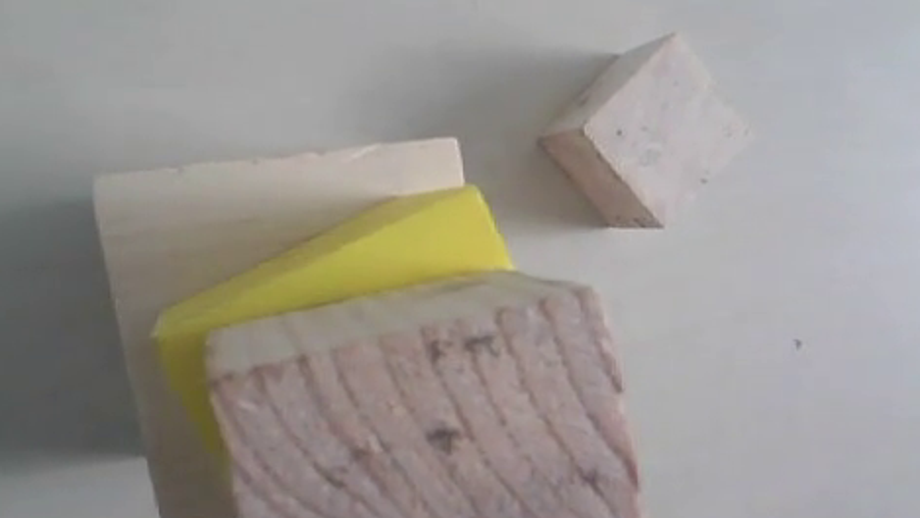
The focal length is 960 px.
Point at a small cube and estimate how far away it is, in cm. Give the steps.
Pixel: (650, 132)
Opposite edges: (586, 196), (708, 74)
Span in pixels = sqrt((708 - 586)**2 + (196 - 74)**2) = 173 px
Actual span ~ 5.1 cm
Depth = focal length * actual span / span in pixels = 960 * 5.1 / 173 = 28.3 cm
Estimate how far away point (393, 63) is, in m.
0.290
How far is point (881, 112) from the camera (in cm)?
33.5
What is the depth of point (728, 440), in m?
0.340
